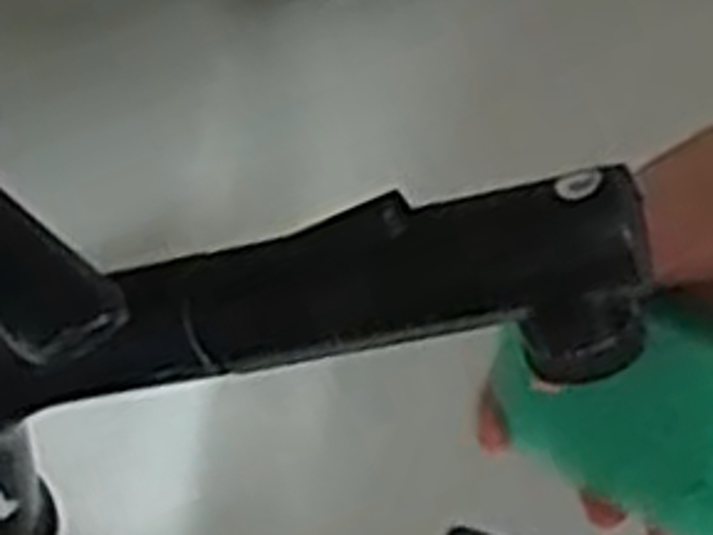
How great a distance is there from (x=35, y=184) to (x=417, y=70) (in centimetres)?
15.4

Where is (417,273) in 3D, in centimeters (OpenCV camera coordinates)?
(1.3, 0.1, 35.6)

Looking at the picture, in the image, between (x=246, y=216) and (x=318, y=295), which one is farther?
(x=246, y=216)

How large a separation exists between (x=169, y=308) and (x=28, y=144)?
0.246 meters

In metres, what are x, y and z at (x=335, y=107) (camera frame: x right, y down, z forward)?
(-0.008, -0.062, 0.627)

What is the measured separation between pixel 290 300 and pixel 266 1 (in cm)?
27.9

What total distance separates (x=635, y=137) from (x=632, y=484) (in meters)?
0.206

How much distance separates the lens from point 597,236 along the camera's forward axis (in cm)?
34.6

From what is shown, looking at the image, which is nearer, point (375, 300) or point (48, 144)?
point (375, 300)

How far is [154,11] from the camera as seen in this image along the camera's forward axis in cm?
61.2

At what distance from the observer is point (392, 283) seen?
14.09 inches

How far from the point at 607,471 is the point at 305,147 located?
20.4 cm

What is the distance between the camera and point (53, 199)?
600 mm

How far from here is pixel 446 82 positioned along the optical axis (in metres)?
0.634

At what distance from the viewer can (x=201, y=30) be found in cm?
61.7

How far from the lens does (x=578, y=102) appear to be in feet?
2.096

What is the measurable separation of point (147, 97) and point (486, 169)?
136 mm

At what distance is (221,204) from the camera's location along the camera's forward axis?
2.019ft

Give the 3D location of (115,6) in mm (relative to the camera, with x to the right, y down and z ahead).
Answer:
(-92, -100, 610)

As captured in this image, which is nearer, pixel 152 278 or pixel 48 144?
pixel 152 278

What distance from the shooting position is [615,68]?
64.0 centimetres
